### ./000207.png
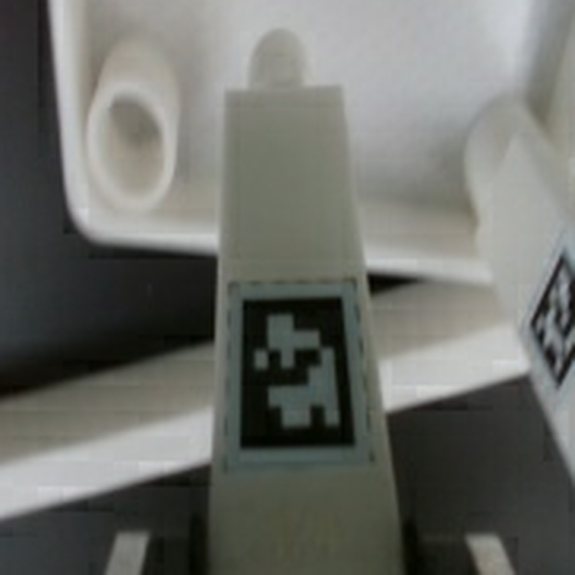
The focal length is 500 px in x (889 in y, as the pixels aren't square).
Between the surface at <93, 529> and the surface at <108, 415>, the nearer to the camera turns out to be the surface at <108, 415>.
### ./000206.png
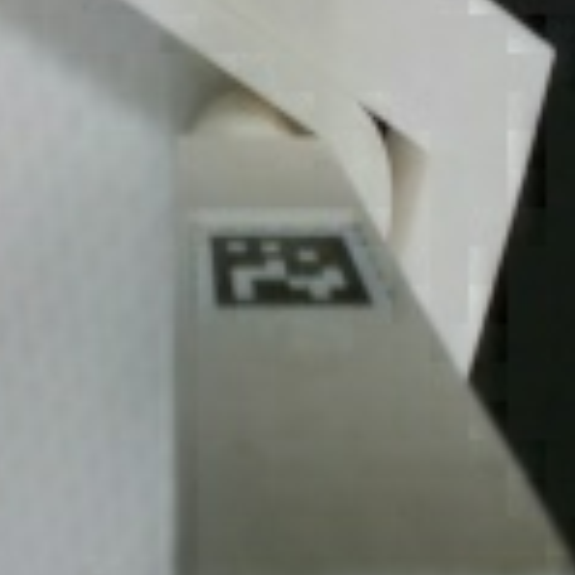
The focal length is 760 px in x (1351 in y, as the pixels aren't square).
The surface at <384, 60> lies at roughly 154 millimeters from the camera.
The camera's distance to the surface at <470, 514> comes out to 63 millimeters.
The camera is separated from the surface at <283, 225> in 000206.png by 115 millimeters.
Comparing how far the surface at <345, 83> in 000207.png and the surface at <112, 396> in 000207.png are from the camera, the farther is the surface at <112, 396> in 000207.png.
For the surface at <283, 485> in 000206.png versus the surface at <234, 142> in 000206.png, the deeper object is the surface at <234, 142> in 000206.png.
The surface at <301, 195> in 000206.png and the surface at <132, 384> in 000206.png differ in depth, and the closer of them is the surface at <301, 195> in 000206.png.
